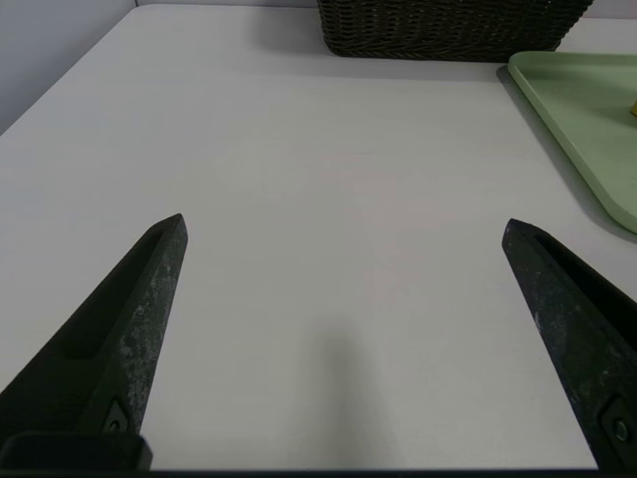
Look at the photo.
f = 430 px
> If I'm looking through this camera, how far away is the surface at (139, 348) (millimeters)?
86mm
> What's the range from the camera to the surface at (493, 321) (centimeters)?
21cm
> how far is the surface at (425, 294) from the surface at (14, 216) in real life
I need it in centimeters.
25cm
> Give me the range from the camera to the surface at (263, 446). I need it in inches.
7in
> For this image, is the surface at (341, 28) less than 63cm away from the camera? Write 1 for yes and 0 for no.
1
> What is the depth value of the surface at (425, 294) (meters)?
0.22m
